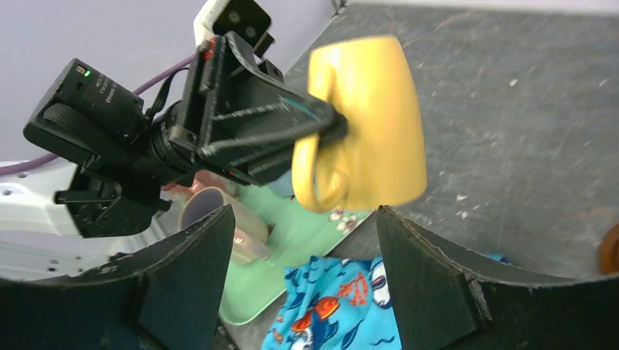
Making a two-panel strip of the yellow cup @ (366, 169) and the beige cup @ (250, 249) arranged as they are in the photo, which panel goes on the left, the beige cup @ (250, 249) or the yellow cup @ (366, 169)?

the beige cup

To make the beige cup @ (250, 249)'s bounding box enclose the yellow cup @ (366, 169) as well, do you extend it on the right or left side?

right

Someone ordered these by distance from the lens, farthest first: the beige cup @ (250, 249), then the yellow cup @ (366, 169). Is that wrong or correct?

correct

